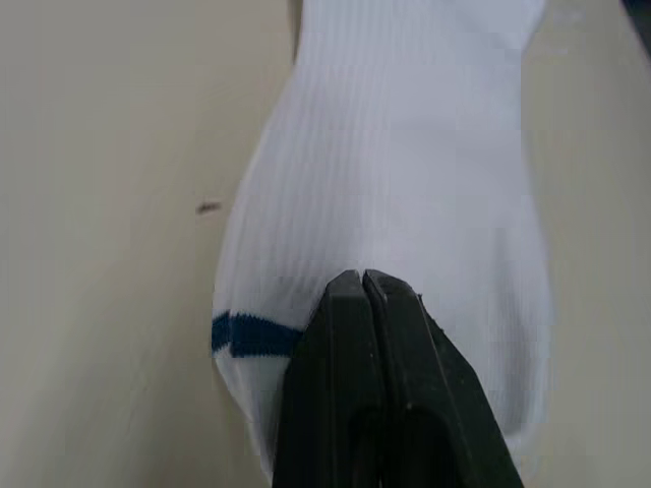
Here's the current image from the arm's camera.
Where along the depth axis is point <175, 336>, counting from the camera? 10.4 cm
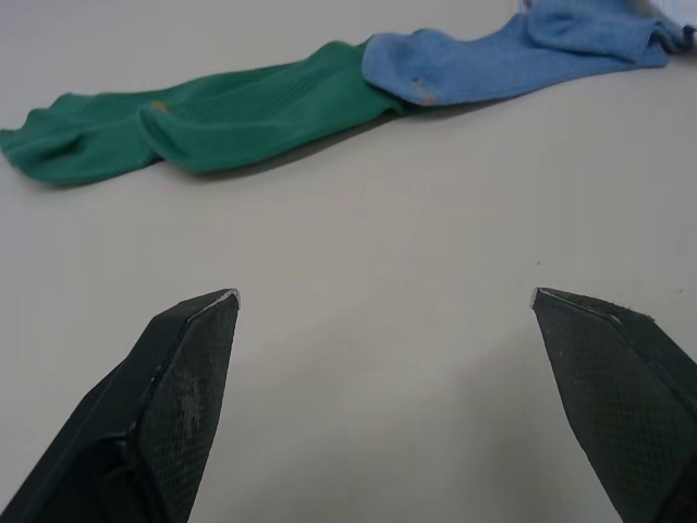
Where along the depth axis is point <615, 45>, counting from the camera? 27.7 cm
